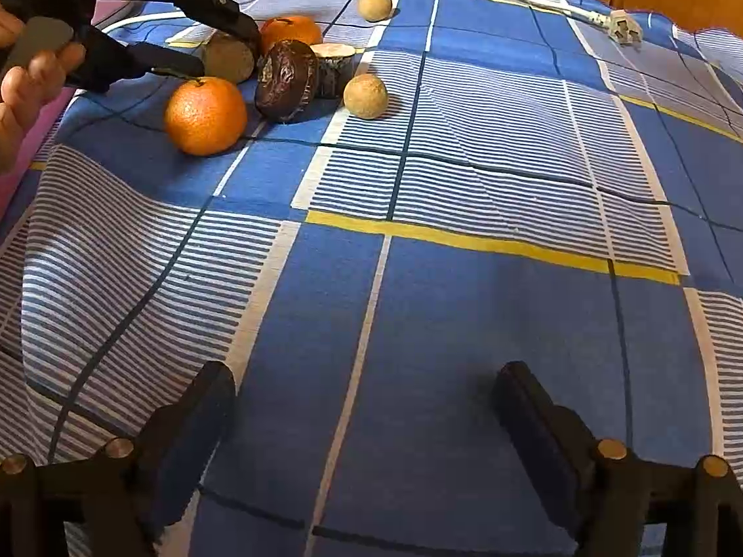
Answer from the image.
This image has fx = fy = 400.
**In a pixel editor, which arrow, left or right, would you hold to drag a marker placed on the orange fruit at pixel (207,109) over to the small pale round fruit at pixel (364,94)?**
right

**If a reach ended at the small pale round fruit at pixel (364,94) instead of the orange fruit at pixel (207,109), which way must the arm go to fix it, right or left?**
left

